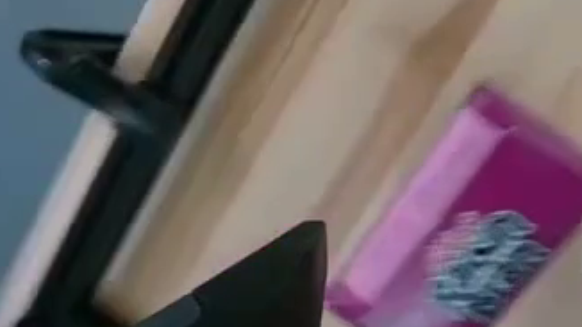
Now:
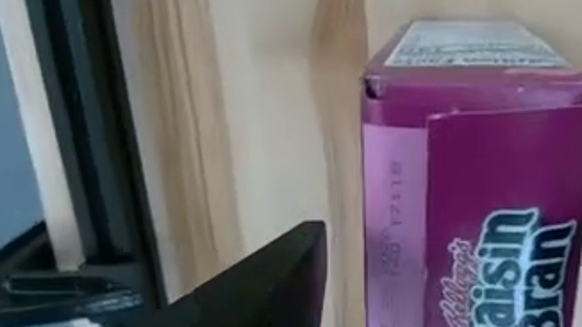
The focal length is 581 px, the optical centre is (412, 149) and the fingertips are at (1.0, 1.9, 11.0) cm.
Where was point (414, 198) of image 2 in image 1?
[461, 170]
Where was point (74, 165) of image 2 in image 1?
[184, 21]
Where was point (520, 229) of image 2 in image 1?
[516, 232]
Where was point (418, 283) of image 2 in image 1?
[426, 225]
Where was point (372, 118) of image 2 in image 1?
[473, 104]
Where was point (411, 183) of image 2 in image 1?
[467, 159]
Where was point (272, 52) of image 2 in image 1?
[383, 36]
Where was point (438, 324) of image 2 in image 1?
[421, 259]
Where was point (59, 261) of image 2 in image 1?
[117, 68]
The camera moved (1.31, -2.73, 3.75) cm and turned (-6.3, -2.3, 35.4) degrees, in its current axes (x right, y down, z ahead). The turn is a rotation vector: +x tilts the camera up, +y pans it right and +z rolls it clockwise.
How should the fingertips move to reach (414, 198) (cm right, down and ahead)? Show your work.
Same point in image 1: (461, 170)
Lens distortion: small
Without the rotation = (461, 170) rotated by (6.3, 2.3, -35.4) degrees = (467, 70)
Disparity in y = 70 - 198 = -128 px
Pixels from centre = 70 - 149 = -79 px
Depth = (focal length * move down - pixels from centre * move ahead) / disparity = (581 * (-2.73) - (-79) * 3.75) / (-128) = (-1586.13 - (-296.25)) / (-128) = -1289.88 / (-128) = 10.1 cm
Right of the camera = (x - centre x) * depth / focal length = (414 - 412) * 10.1 / 581 = 0.0 cm
Down from the camera = (y - centre y) * depth / focal length = (198 - 149) * 10.1 / 581 = 0.9 cm
Offset = (right, down, depth) - fingertips = (0.0, 0.9, 10.1) - (1.0, 1.9, 11.0) = (-1.0, -1.0, -0.9) cm
Between the fingers? maybe
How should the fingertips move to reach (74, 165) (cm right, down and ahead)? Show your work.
Same point in image 1: (184, 21)
Lens distortion: small
Without the rotation = (184, 21) rotated by (6.3, 2.3, -35.4) degrees = (155, 110)
Disparity in x = 155 - 74 = 81 px
Pixels from centre = 155 - 412 = -257 px
Depth = (focal length * move right - pixels from centre * move ahead) / disparity = (581 * 1.31 - (-257) * 3.75) / 81 = (761.11 - (-963.75)) / 81 = 1724.86 / 81 = 21.3 cm
Right of the camera ≈ -12.6 cm
Down from the camera ≈ 0.6 cm
Offset = (right, down, depth) - fingertips = (-12.6, 0.6, 21.3) - (1.0, 1.9, 11.0) = (-13.6, -1.3, 10.3) cm
Between the fingers? no
